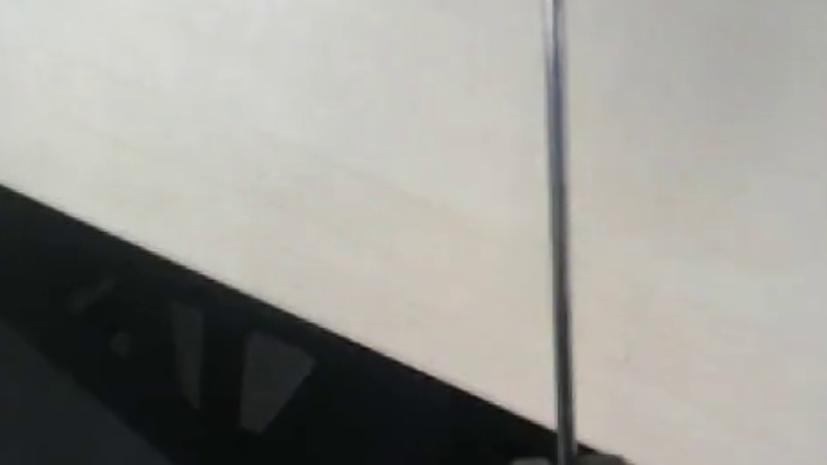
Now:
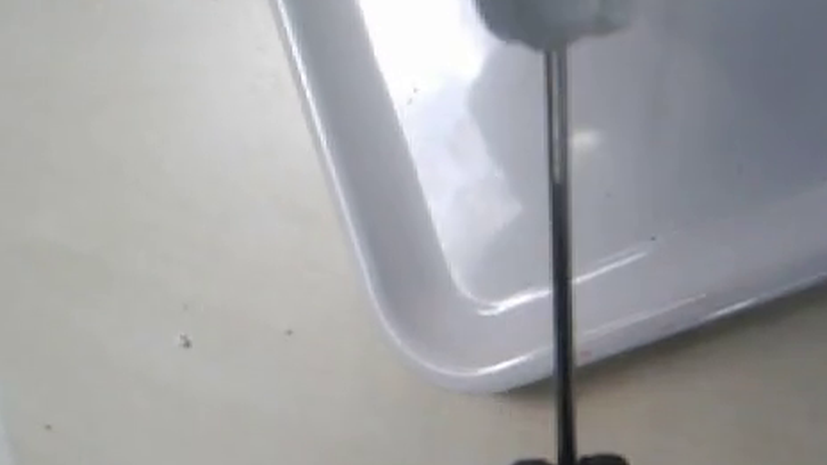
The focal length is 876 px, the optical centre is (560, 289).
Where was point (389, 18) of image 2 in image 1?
out of view
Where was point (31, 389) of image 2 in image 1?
out of view
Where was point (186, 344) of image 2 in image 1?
out of view
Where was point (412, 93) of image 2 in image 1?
out of view
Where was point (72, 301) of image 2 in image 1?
out of view
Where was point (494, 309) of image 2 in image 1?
out of view
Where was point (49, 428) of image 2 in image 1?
out of view
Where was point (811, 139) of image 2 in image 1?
out of view
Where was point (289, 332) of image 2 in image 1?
out of view
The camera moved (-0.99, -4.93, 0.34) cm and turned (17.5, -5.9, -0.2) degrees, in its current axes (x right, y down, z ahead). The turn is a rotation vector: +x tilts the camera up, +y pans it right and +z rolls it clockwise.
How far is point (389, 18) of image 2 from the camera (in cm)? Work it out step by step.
In image 1: out of view, so can't triangulate
Depth by eye ≈ 21.6 cm
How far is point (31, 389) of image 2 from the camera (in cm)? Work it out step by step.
In image 1: out of view, so can't triangulate
Depth by eye ≈ 29.0 cm
